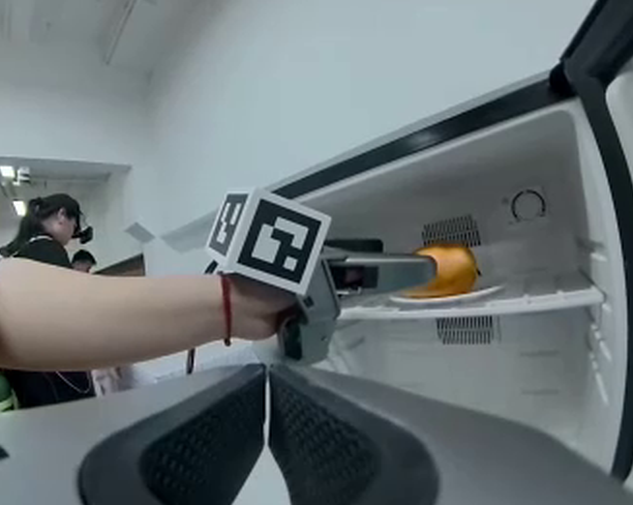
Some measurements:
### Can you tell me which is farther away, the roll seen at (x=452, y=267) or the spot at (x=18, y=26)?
the spot at (x=18, y=26)

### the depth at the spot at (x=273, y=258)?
21.5 cm

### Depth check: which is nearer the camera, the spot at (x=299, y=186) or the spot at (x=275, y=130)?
the spot at (x=299, y=186)

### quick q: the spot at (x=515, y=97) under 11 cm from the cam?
no

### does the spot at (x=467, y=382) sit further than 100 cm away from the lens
no

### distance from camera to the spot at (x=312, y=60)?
111.6 cm

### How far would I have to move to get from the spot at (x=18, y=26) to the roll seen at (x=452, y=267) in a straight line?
328.2 cm

